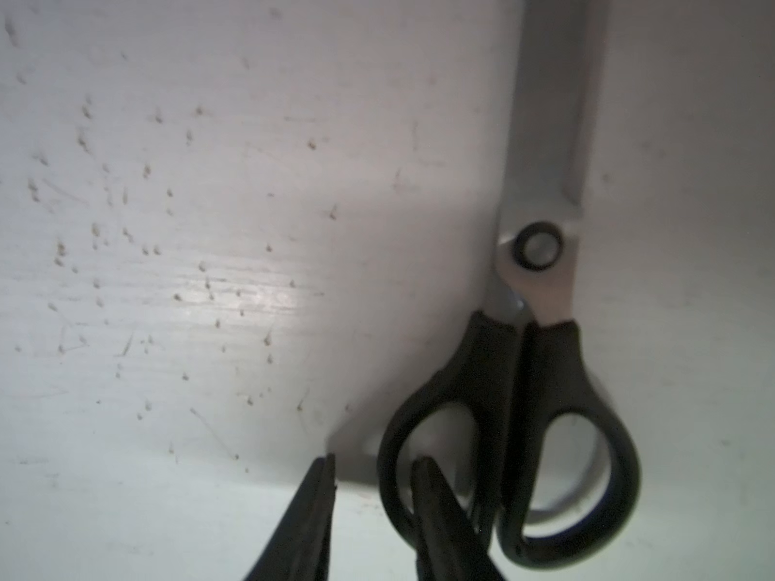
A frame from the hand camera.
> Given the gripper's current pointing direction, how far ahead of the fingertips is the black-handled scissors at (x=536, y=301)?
About 0.6 centimeters along the axis.
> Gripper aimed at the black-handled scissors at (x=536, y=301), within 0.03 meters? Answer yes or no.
No
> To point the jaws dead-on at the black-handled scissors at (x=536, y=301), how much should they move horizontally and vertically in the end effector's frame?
It's 4.0 centimeters right and 5.1 centimeters up in the gripper's frame.
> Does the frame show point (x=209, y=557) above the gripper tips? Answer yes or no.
No.
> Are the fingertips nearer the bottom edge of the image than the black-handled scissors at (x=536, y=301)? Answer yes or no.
Yes.
